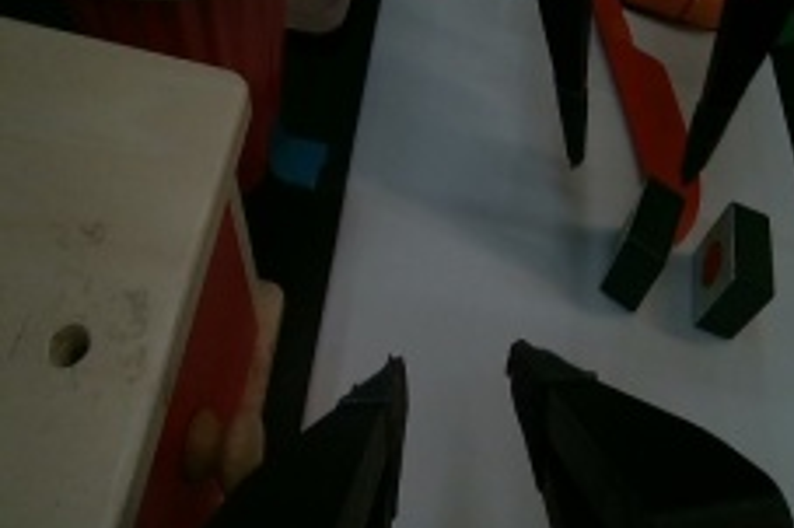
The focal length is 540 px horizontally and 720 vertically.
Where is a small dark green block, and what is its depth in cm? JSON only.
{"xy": [648, 239], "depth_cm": 23.3}
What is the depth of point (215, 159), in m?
0.14
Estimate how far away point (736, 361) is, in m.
0.26
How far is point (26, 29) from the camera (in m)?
0.15
